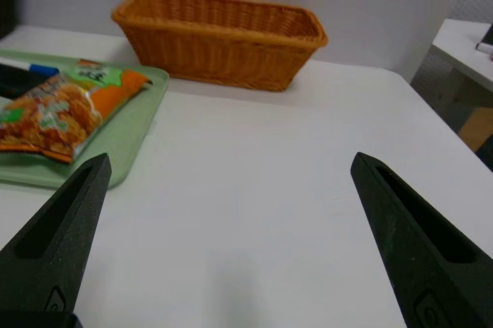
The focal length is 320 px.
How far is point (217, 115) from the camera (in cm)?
40.5
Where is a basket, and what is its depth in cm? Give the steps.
Pixel: (233, 42)
Edge pixels: (122, 30), (313, 52)
Span in pixels = √((313 - 122)² + (52 - 30)²) = 192 px
Real span ≈ 25.3 cm
Depth = focal length · real span / span in pixels = 320 · 25.3 / 192 = 42.2 cm
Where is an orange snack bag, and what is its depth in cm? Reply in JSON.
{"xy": [45, 125], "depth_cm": 27.0}
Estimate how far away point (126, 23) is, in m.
0.402
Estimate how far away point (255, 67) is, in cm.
43.7
